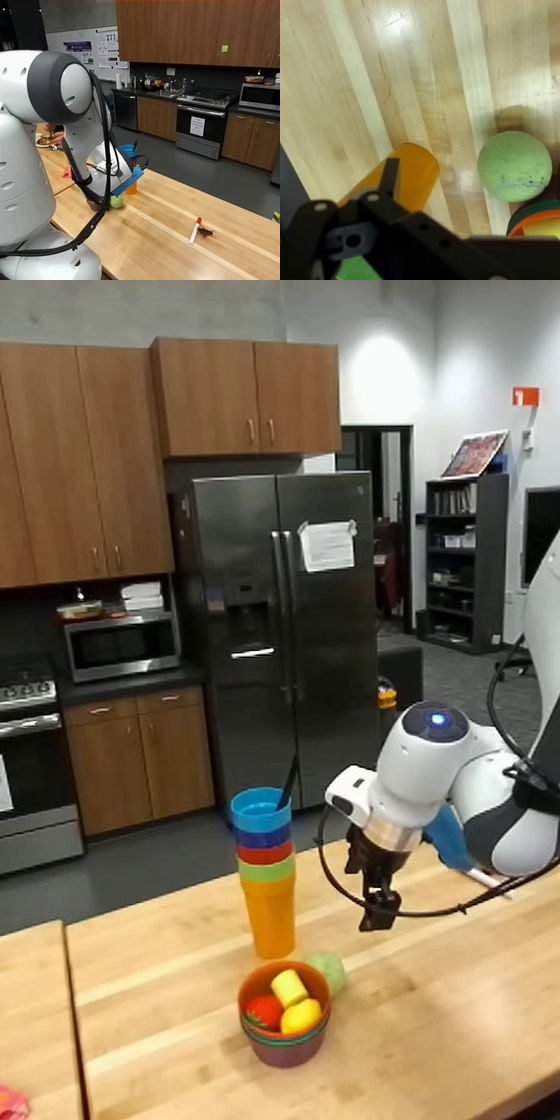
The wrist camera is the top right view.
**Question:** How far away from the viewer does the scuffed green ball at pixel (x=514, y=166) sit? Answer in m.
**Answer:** around 0.235 m

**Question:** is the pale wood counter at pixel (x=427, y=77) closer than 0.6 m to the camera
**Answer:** yes

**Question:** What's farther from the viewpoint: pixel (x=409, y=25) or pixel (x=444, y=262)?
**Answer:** pixel (x=409, y=25)

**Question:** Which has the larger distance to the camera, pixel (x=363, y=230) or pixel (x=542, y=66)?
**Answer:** pixel (x=542, y=66)

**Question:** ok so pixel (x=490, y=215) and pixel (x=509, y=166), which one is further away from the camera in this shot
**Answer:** pixel (x=490, y=215)

